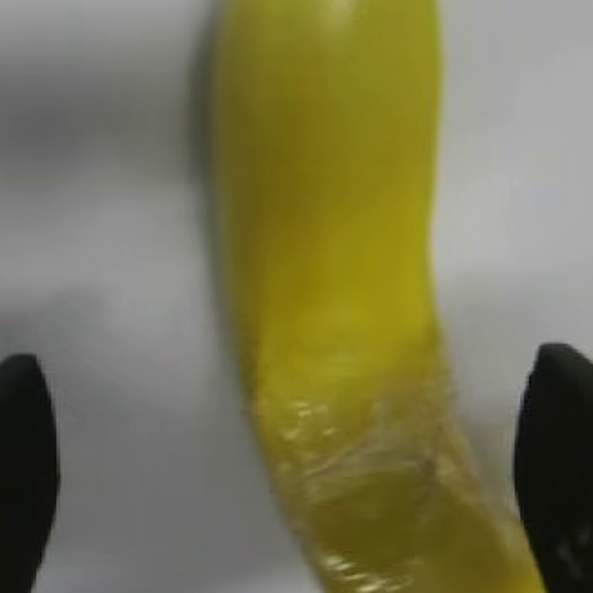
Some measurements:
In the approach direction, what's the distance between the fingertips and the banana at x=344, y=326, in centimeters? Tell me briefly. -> To be level with the banana at x=344, y=326, the gripper must still advance 1.7 centimeters.
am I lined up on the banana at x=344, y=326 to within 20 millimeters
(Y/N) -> Y.
